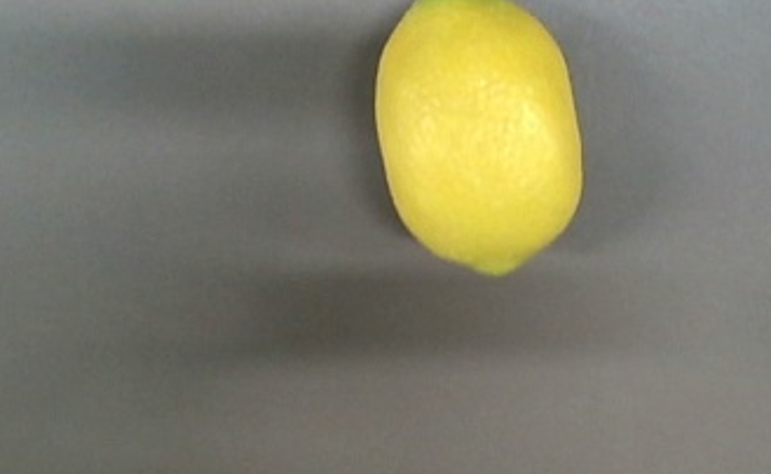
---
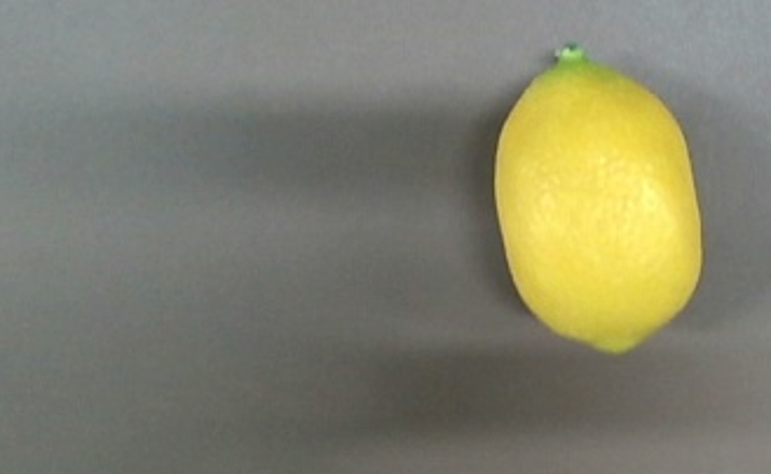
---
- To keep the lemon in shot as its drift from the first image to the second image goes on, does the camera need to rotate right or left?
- right
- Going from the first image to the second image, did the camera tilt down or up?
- up
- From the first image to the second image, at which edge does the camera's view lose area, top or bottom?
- bottom
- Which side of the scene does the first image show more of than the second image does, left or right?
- right
